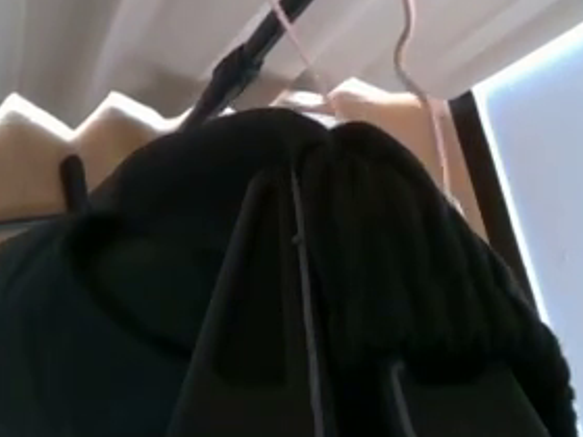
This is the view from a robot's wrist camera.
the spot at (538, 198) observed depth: 5.3 feet.
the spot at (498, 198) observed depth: 5.6 feet.
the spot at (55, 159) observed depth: 4.3 feet.
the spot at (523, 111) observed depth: 5.3 feet.
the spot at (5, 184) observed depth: 4.1 feet.
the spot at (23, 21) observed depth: 3.1 feet.
